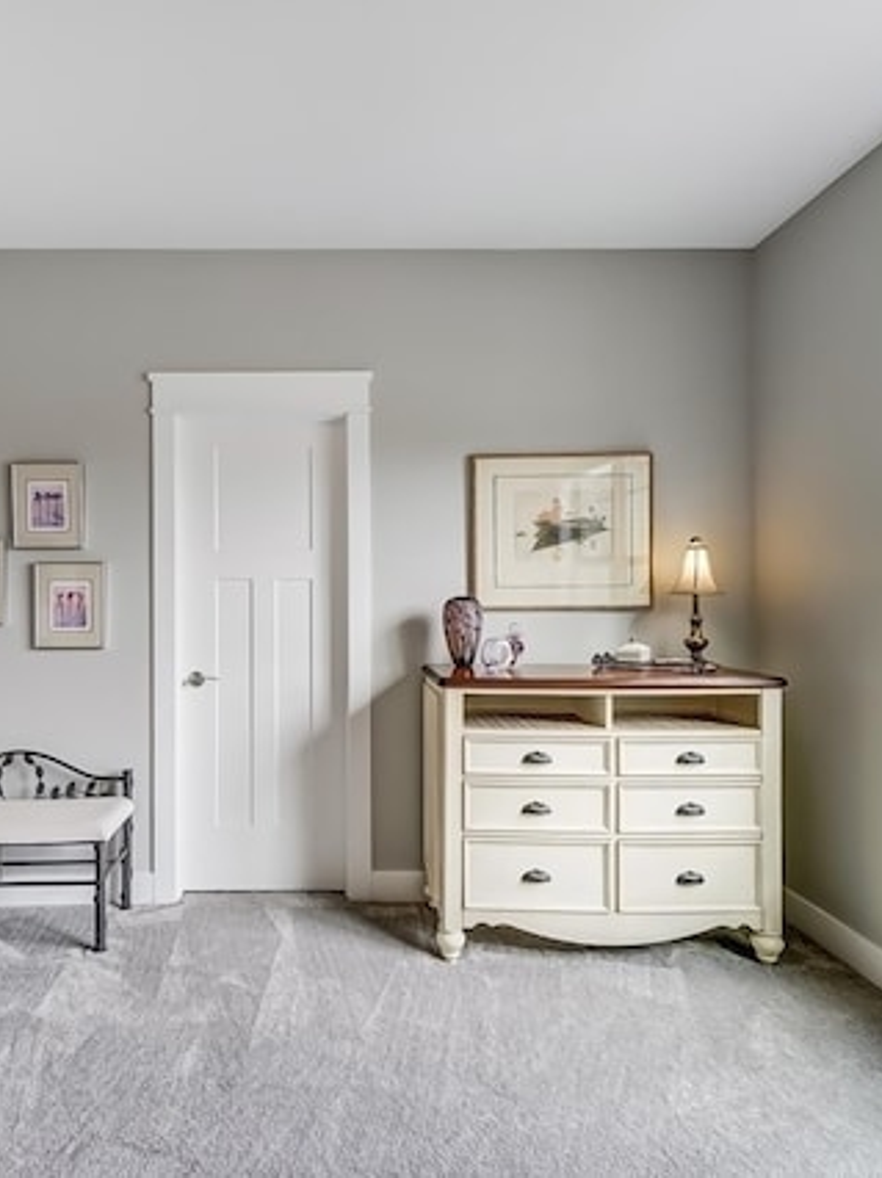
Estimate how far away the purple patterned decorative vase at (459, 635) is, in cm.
300.0
